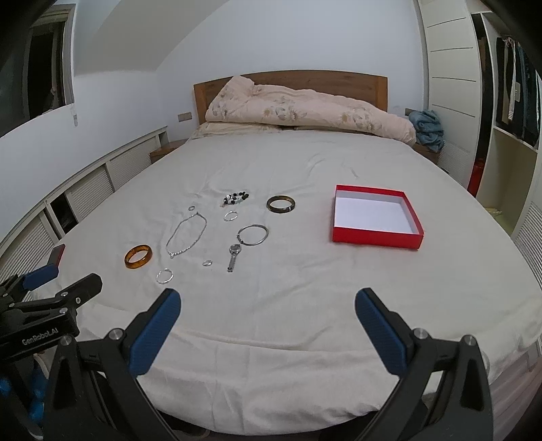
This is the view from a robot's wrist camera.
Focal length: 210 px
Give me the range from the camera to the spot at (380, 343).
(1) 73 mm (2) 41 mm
(1)
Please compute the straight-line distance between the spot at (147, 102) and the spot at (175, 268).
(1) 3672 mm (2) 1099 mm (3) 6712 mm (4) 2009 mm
(4)
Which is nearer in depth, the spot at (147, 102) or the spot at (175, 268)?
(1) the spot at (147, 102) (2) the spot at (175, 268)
(2)
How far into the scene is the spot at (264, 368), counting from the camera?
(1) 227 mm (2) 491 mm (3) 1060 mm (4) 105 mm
(1)
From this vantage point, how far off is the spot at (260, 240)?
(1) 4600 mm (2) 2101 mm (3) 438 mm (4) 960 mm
(3)
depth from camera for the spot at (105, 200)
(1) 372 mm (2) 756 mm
(2)
